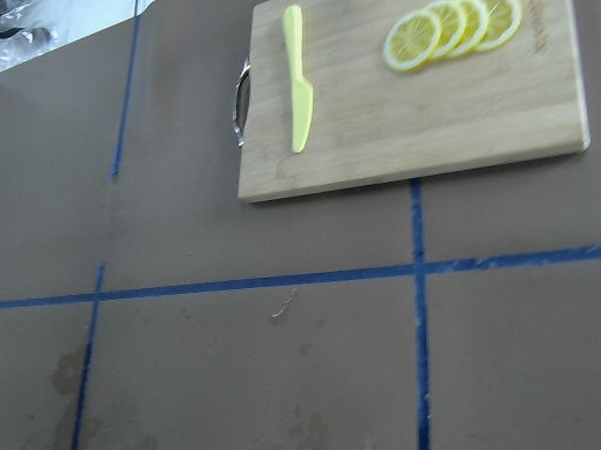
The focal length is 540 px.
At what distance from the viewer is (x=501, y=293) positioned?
420 millimetres

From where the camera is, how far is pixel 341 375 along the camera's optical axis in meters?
0.472

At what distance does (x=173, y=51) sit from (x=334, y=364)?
46.3 centimetres

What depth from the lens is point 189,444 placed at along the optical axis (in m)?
0.534

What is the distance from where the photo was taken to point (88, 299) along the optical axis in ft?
2.176

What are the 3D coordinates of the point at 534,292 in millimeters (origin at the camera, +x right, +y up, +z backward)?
(181, -52, -408)

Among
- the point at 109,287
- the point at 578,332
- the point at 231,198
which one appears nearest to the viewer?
the point at 578,332

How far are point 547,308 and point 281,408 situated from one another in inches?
9.71

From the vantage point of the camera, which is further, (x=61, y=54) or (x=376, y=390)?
(x=61, y=54)

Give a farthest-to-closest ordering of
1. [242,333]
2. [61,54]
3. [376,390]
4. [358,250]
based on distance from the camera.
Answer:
[61,54], [242,333], [358,250], [376,390]

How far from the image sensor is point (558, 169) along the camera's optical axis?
1.380ft

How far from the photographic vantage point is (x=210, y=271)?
0.578 m

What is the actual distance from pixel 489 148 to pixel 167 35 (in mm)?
479

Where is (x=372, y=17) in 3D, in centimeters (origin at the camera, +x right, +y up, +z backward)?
(7.3, 21.0, -53.3)

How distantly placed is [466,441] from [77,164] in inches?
23.76

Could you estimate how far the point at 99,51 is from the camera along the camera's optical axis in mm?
792

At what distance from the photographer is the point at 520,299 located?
0.412m

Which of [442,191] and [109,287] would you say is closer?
[442,191]

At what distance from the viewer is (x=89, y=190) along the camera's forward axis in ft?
2.355

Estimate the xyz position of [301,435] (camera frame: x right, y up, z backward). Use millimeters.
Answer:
(1, -185, -477)

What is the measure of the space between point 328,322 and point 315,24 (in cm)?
31.3

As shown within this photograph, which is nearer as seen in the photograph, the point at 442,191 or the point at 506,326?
the point at 506,326

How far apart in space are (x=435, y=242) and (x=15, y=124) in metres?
0.713
